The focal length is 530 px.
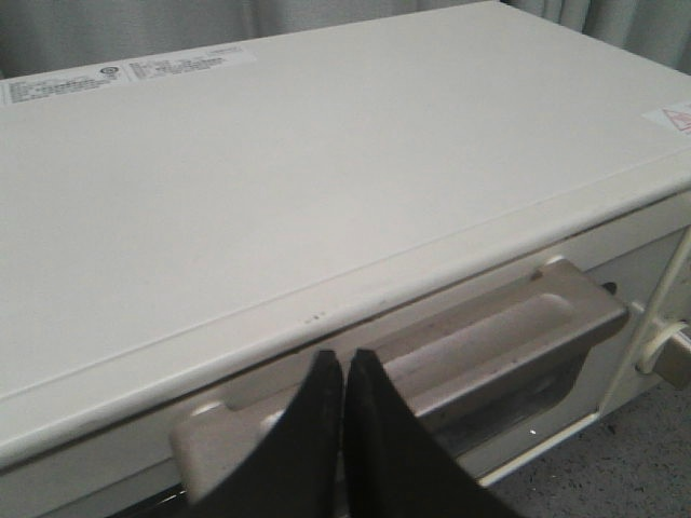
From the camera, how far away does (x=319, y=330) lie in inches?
5.48

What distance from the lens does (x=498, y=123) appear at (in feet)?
0.72

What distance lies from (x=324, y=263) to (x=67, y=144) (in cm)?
12.8

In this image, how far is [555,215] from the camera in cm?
17.2

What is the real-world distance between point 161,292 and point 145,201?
4.8 cm

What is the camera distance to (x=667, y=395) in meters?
0.35

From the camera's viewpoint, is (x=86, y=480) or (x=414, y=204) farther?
(x=414, y=204)

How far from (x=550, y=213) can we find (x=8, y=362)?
0.16m

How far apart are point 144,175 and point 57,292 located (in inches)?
2.36

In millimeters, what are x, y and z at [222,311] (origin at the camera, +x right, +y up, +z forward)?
(-32, -19, 139)

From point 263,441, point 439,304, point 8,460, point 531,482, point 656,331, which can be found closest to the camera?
point 263,441

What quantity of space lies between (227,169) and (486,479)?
0.21 m

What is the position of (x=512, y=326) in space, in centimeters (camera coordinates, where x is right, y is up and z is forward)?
(4.8, -2.6, 15.3)

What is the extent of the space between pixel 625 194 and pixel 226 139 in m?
0.15

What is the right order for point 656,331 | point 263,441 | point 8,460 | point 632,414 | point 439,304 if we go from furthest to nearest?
point 632,414 → point 656,331 → point 439,304 → point 8,460 → point 263,441

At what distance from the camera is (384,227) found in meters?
0.17

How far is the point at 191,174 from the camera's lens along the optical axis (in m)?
0.19

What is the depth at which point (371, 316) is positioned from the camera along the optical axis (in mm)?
147

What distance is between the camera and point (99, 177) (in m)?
0.19

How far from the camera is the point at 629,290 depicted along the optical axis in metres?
0.23

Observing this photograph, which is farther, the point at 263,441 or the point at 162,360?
the point at 162,360

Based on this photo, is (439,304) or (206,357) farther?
(439,304)

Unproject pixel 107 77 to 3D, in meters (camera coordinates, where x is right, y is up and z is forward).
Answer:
(-0.116, 0.078, 0.262)
